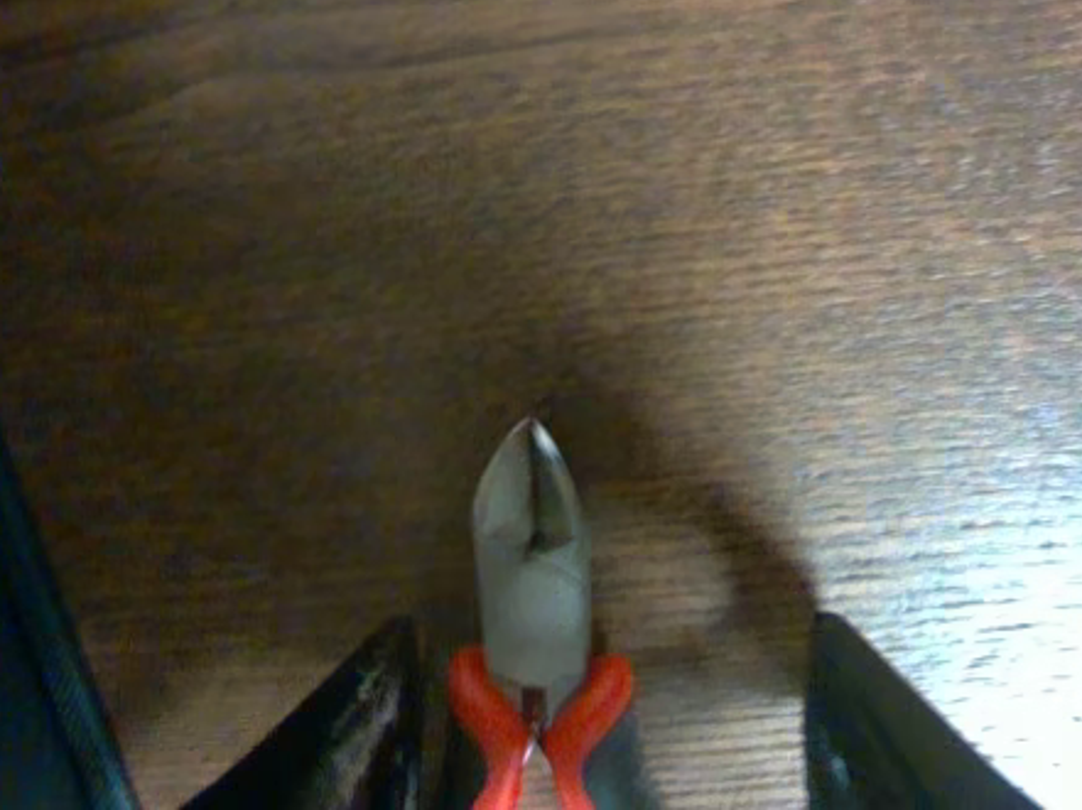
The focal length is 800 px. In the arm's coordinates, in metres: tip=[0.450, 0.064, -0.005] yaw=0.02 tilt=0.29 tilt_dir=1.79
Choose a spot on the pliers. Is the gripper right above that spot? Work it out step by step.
Pliers: pixel (541, 695)
Spot straight below the gripper: (622, 654)
Gap right in the image ≈ -0.009 m
Gap up in the image ≈ -0.003 m
Image right, in the arm's axes = (cos(yaw), sin(yaw)) = (cos(0.02), sin(0.02)) = (1.000, 0.020)
Image up, in the arm's axes = (-sin(yaw), cos(yaw)) = (-0.020, 1.000)
Move = gap right × image right + gap up × image up = -0.009 × (1.000, 0.020) + (-0.003) × (-0.020, 1.000) = (-0.009, -0.003) m
Goal = tip + move = (0.450, 0.064) + (-0.009, -0.003) = (0.441, 0.061) m
Distance to move = √((-0.009)² + (-0.003)²) = 0.009 m
Lined up (within 0.02 m)? 0.009 < 0.02, so yes
